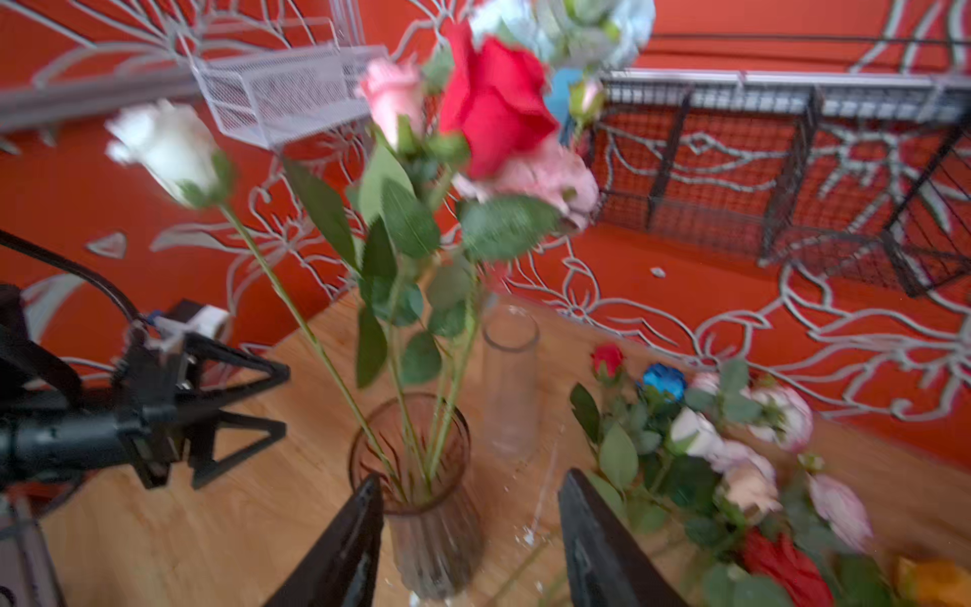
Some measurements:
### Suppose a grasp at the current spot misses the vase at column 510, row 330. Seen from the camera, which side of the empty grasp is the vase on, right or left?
Right

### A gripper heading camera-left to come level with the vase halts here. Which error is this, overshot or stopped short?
Overshot

